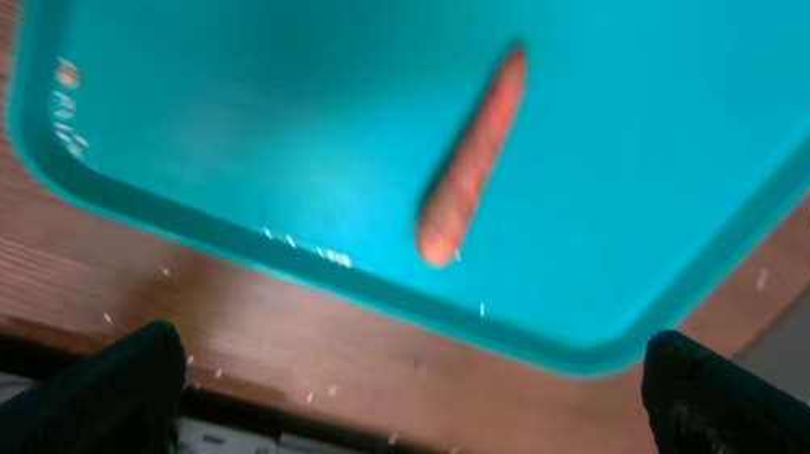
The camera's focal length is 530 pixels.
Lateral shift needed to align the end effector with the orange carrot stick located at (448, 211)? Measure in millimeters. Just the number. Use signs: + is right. +18
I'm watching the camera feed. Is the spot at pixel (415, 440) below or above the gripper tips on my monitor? below
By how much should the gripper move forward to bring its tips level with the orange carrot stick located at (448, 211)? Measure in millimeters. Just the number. 179
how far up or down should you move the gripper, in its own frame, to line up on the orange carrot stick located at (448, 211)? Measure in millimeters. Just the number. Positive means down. +79
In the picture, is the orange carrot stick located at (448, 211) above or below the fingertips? above
